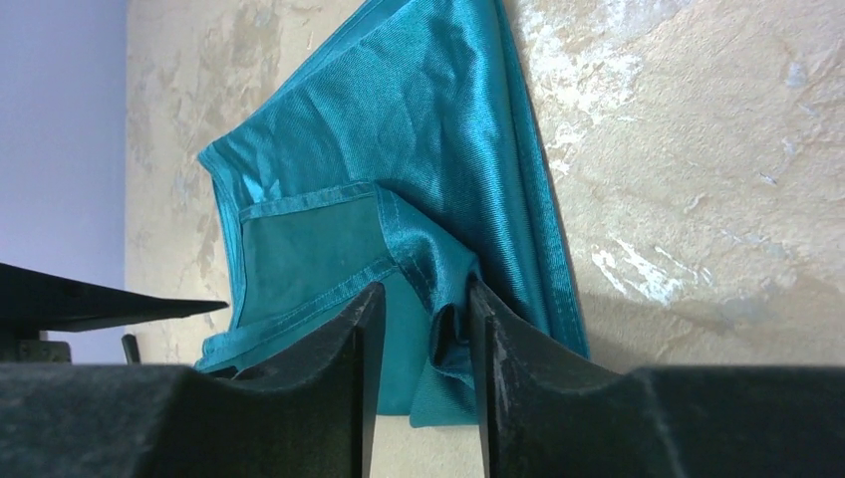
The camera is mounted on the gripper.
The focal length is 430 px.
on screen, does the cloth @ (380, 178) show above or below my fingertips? Above
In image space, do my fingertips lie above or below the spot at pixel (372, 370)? Above
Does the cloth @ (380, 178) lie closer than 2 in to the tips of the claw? No
